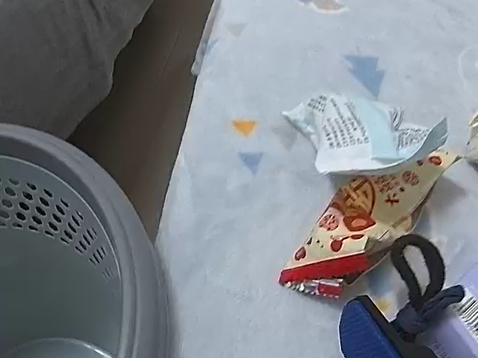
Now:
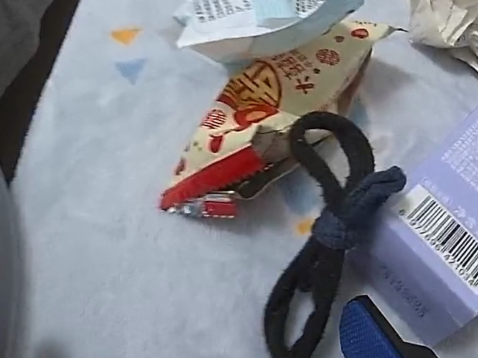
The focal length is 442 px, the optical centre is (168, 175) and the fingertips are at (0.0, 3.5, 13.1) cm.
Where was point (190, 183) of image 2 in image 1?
[308, 269]
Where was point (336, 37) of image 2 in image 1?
[418, 162]
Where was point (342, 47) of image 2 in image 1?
[421, 171]
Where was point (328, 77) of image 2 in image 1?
[409, 195]
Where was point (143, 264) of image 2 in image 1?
[266, 325]
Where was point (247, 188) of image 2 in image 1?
[351, 278]
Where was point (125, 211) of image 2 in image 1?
[252, 283]
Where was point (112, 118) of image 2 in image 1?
[238, 203]
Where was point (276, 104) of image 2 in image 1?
[370, 212]
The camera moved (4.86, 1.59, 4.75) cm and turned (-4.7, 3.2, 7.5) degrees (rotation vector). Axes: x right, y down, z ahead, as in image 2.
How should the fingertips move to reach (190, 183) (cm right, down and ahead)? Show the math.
Same point in image 1: (308, 269)
Lens distortion: too large to triangulate
Depth by eye ~ 14.6 cm
Right of the camera = (x - centre x) * depth / focal length = (190 - 168) * 14.6 / 442 = 0.7 cm
Down from the camera = (y - centre y) * depth / focal length = (183 - 175) * 14.6 / 442 = 0.3 cm
Offset = (right, down, depth) - fingertips = (0.7, 0.3, 14.6) - (0.0, 3.5, 13.1) = (0.7, -3.2, 1.5) cm
Is that point where the fingertips would close? no
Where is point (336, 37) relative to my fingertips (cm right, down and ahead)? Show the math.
Same point in image 1: (418, 162)
Lens distortion: too large to triangulate
Depth by eye ~ 16.8 cm
Right of the camera ~ 7.0 cm
Down from the camera ~ -5.7 cm
Offset = (right, down, depth) - fingertips = (7.0, -5.7, 16.8) - (0.0, 3.5, 13.1) = (7.0, -9.2, 3.7) cm
Is that point where the fingertips would close? no
